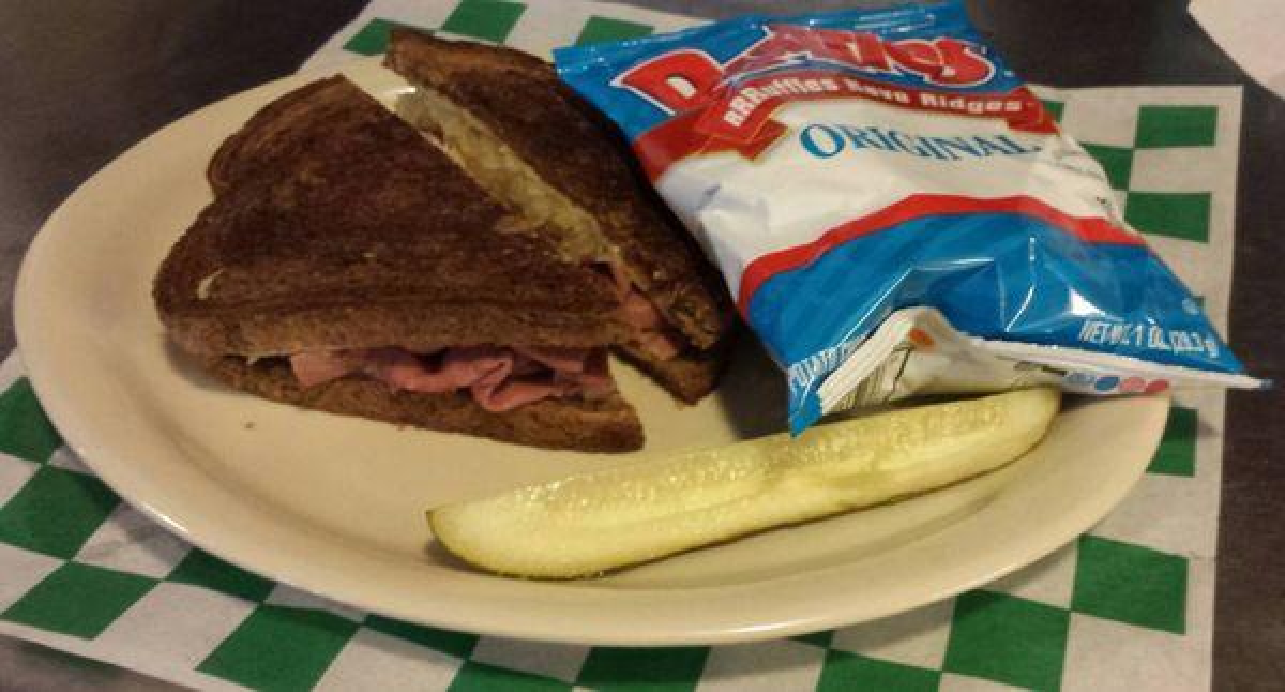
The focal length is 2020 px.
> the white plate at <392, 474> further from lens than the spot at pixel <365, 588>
Yep
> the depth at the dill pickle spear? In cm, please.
43.7 centimeters
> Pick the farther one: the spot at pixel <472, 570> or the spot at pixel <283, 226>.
The spot at pixel <283, 226>
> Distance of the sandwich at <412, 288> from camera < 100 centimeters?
Yep
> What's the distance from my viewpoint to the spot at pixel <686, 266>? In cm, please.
49.5 centimeters
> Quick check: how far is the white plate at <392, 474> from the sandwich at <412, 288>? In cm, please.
4.5 centimeters
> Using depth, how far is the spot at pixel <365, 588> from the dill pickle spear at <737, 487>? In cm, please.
8.3 centimeters
